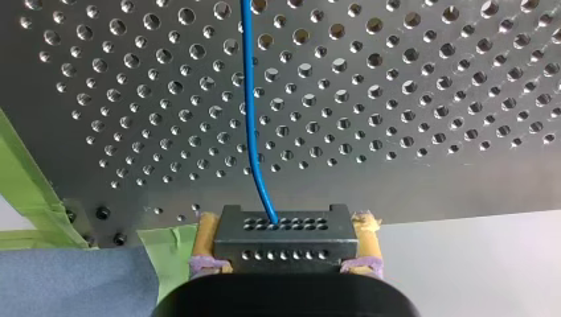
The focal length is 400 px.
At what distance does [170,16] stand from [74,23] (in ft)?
0.175

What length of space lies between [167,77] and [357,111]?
119 millimetres

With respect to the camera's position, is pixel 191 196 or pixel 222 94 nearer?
pixel 222 94

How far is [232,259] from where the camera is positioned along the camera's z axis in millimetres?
103

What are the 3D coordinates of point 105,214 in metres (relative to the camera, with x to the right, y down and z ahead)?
(-0.139, 0.035, 0.314)

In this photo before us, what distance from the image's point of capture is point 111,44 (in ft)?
0.750

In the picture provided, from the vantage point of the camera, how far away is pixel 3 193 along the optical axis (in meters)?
0.298

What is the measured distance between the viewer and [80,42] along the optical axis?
0.227 metres

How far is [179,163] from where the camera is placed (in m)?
0.281

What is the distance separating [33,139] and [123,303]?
8.09 inches

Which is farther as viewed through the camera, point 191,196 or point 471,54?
point 191,196

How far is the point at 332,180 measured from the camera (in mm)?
286

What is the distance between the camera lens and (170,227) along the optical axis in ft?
1.055

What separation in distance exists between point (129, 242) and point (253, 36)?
0.207 meters

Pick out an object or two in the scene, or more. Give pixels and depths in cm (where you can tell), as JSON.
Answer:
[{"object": "black connector block", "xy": [283, 229], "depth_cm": 10.6}, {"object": "blue cable", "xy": [249, 99]}]

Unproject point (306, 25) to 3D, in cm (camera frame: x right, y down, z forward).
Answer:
(1.3, -7.8, 21.7)

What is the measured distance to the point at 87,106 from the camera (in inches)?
9.95
